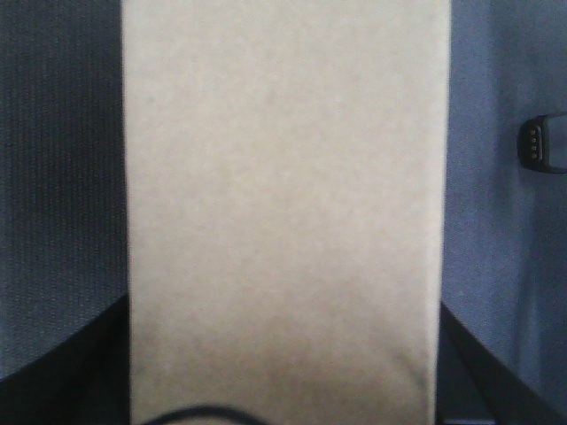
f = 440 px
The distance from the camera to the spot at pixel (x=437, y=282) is 74 mm.
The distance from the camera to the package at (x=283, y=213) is 73 mm.
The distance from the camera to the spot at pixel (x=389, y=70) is 72 mm.
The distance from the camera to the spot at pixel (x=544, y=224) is 376 mm.
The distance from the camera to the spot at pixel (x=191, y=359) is 75 mm.
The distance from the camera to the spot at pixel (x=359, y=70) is 72 mm.
